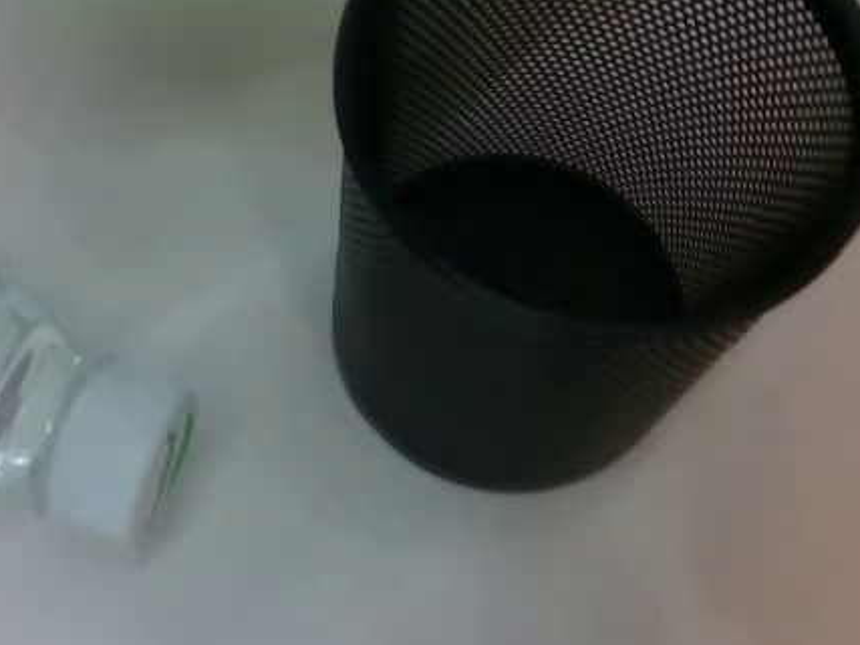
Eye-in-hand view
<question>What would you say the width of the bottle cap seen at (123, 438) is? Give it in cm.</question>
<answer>roughly 2.5 cm</answer>
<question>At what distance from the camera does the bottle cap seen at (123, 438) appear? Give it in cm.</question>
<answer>roughly 22.3 cm</answer>
